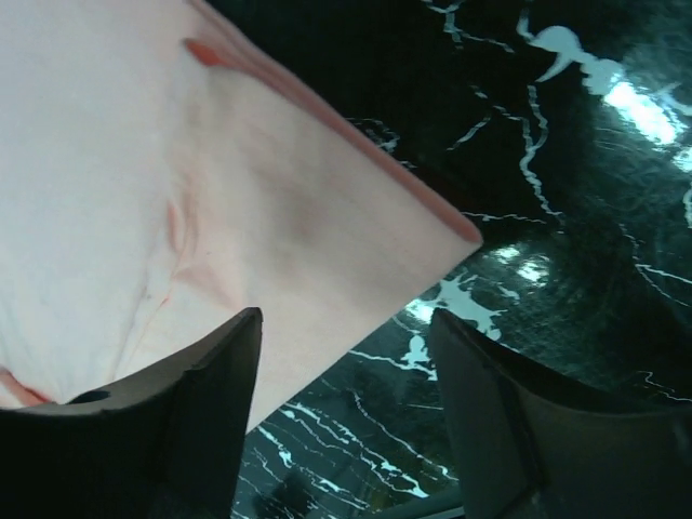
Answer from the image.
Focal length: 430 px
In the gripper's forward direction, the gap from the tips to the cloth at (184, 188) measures 5.9 centimeters.
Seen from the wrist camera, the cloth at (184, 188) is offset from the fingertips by 6.9 centimeters left.
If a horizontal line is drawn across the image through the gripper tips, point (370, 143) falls above it.
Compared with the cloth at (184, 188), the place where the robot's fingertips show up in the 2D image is lower.
